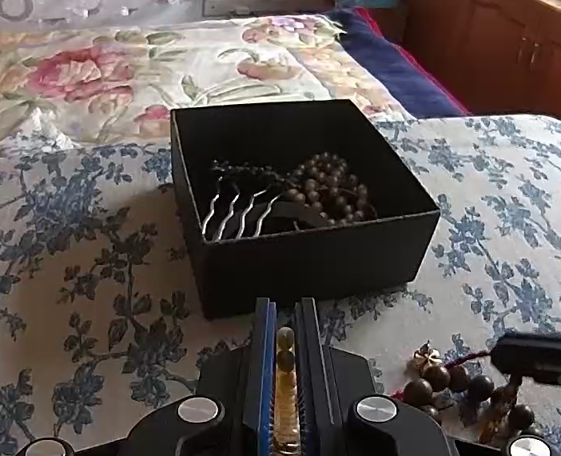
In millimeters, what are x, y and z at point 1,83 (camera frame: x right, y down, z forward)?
(-671, -334, 1007)

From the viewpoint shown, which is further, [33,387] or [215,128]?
[215,128]

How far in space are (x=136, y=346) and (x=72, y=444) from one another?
0.205 feet

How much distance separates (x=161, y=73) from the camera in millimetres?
1110

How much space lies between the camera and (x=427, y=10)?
5.838ft

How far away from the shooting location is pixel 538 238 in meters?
0.33

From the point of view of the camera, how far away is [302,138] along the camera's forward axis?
341 millimetres

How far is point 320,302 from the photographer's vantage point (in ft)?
0.90

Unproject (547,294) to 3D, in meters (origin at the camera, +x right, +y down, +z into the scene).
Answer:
(0.175, 0.046, 0.289)

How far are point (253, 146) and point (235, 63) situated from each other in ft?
3.03

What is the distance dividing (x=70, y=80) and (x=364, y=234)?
102.0 centimetres

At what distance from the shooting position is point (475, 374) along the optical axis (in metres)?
0.23

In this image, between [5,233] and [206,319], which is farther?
[5,233]

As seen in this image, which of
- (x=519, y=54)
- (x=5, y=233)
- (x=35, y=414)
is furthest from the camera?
(x=519, y=54)

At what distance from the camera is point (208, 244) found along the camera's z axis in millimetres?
217

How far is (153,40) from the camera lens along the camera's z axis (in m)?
1.23

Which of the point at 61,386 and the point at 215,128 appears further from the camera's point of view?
the point at 215,128

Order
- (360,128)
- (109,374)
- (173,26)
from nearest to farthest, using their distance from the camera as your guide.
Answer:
(109,374), (360,128), (173,26)

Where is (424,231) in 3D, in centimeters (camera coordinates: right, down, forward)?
(7.7, 0.3, 25.6)

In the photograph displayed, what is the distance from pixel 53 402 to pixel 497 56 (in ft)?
5.62

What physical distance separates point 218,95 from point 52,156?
2.452 feet

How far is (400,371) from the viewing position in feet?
0.79

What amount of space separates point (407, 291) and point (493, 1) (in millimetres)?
1580
